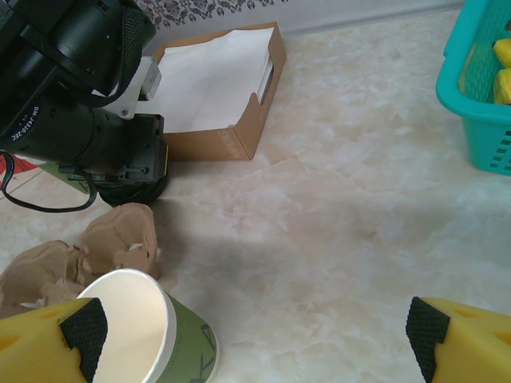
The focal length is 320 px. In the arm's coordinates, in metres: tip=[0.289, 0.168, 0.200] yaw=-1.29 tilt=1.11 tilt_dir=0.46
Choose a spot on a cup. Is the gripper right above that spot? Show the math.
Cup: at (188, 352)
Spot straight below the gripper: (340, 378)
Error right in the image ≈ -0.091 m
Error up in the image ≈ 0.013 m
Image right, in the arm's axes = (cos(yaw), sin(yaw)) = (cos(-1.29), sin(-1.29)) = (0.277, -0.961)
Image up, in the arm's axes = (-sin(yaw), cos(yaw)) = (0.961, 0.277)
Move = error right × image right + error up × image up = -0.091 × (0.277, -0.961) + 0.013 × (0.961, 0.277) = (-0.013, 0.091) m
New position = tip + move = (0.289, 0.168) + (-0.013, 0.091) = (0.276, 0.259) m
Distance to move = √((-0.013)² + 0.091²) = 0.092 m
Lined up (within 0.02 m)? 0.092 ≥ 0.02, so no
